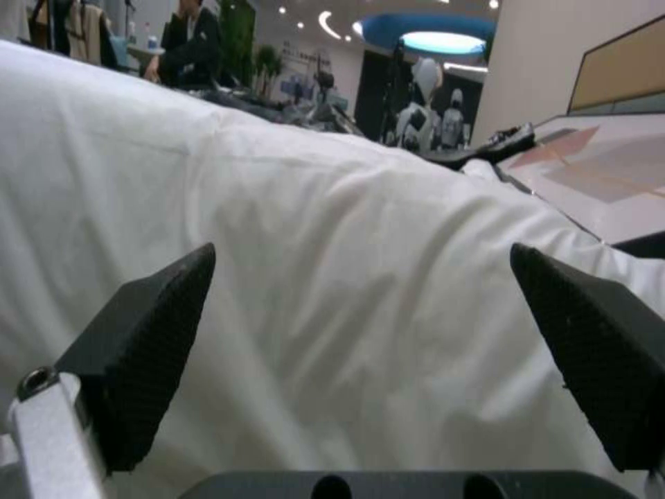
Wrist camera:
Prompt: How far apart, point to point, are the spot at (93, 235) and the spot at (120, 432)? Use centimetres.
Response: Roughly 27.5 centimetres in a straight line.

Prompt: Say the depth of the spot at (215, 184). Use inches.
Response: The spot at (215, 184) sits about 10.9 inches away.

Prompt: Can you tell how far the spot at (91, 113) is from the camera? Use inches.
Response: Somewhere near 12.0 inches.

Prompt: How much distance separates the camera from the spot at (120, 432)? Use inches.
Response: It's roughly 2.8 inches from the lens.

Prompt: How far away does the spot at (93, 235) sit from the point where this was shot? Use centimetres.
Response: That's 28.9 centimetres.

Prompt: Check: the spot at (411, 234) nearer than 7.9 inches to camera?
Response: no

